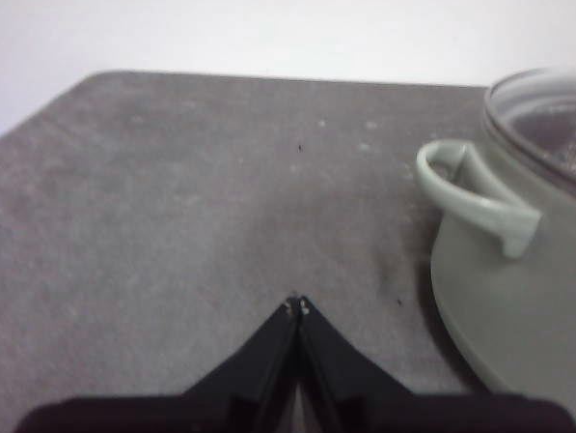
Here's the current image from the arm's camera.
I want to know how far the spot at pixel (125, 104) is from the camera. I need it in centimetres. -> Depth: 60.9cm.
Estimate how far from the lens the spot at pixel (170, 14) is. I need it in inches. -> It's roughly 27.0in from the lens.
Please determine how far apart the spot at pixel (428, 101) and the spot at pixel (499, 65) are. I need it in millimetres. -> Around 190mm.
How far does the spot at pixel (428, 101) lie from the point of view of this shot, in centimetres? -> 64.0cm, roughly.
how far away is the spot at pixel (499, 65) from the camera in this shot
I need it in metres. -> The spot at pixel (499, 65) sits about 0.730m away.
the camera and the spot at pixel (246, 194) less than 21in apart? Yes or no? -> yes
